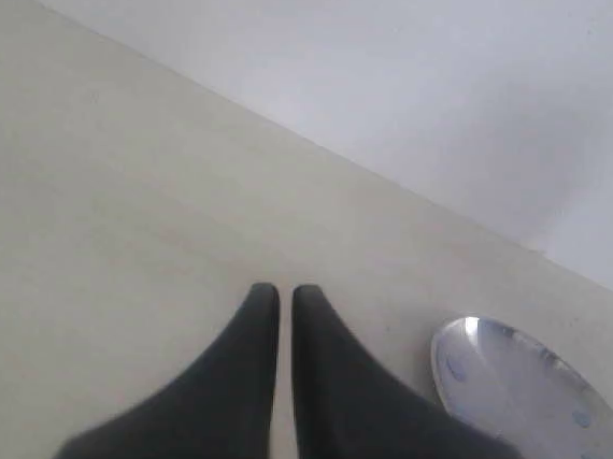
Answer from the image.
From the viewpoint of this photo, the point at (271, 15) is 614mm away.
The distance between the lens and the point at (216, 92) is 691mm.
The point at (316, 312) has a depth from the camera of 99mm.
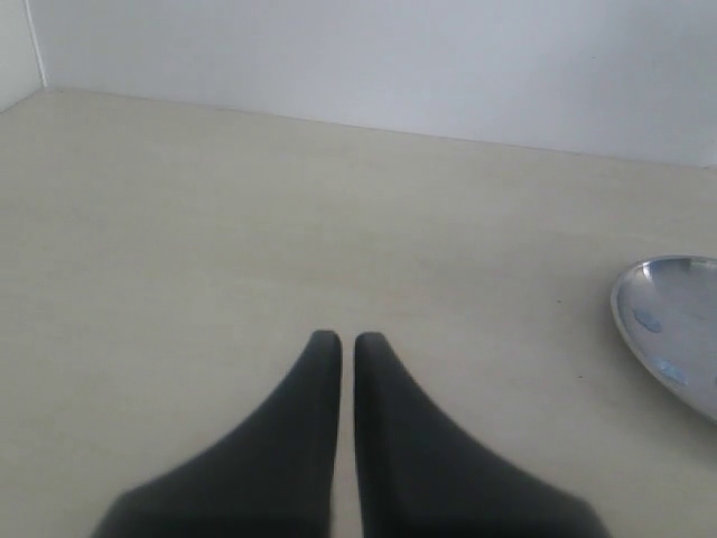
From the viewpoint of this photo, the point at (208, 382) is 342mm away.
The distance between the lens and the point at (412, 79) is 646mm.
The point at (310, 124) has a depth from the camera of 696mm.
